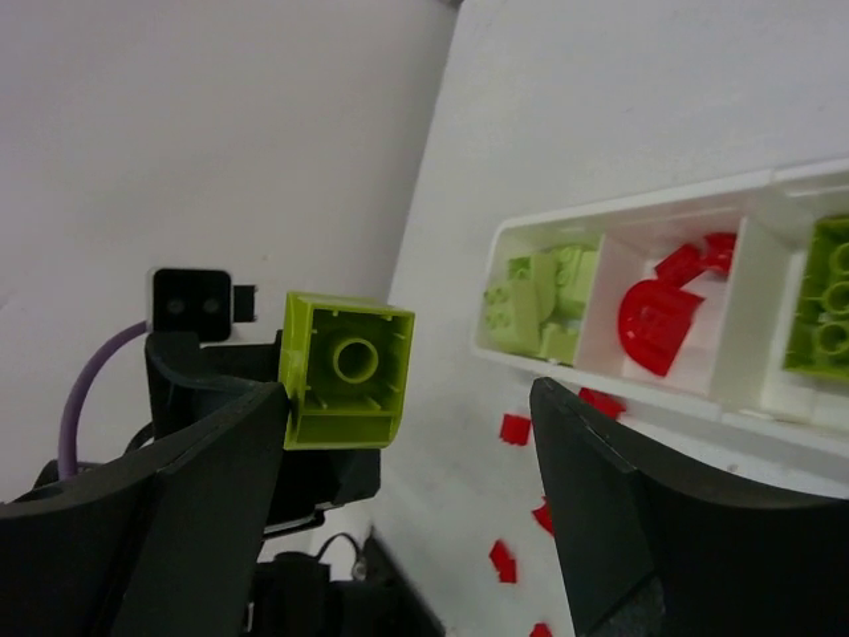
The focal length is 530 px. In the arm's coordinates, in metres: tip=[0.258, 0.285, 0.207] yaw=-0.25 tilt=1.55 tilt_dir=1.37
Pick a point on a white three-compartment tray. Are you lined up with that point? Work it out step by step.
White three-compartment tray: at (726, 381)
Where the gripper would land if it went straight down: (811, 486)
Offset right in the picture ≈ 0.002 m
Offset up in the picture ≈ 0.040 m
Picture right, in the arm's axes = (cos(yaw), sin(yaw)) = (cos(-0.25), sin(-0.25)) = (0.969, -0.247)
Picture up, in the arm's axes = (-sin(yaw), cos(yaw)) = (0.247, 0.969)
Move = offset right * picture right + offset up * picture up = 0.002 * (0.969, -0.247) + 0.040 * (0.247, 0.969) = (0.012, 0.038) m
Target = tip + move = (0.258, 0.285) + (0.012, 0.038) = (0.270, 0.323) m
Length of the move = sqrt(0.012^2 + 0.038^2) = 0.040 m
Lined up (within 0.02 m)? 0.040 >= 0.02, so no
